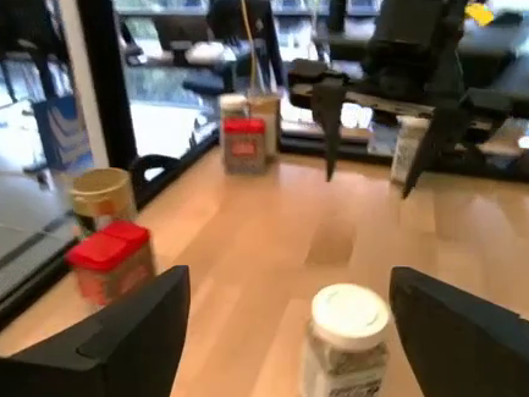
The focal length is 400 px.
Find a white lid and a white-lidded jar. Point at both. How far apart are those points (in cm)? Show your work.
White lid: at (352, 310), depth ≈ 23.3 cm
White-lidded jar: at (346, 352), depth ≈ 22.5 cm
Offset across the image ≈ 2.3 cm
Depth offset = 23.3 - 22.5 = 0.8 cm
Distance = √(offset across the image² + depth offset²) = √(2.3² + 0.8²) = 2.4 cm
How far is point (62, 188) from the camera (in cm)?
260.0
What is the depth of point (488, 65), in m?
0.841
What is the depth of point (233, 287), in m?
0.415
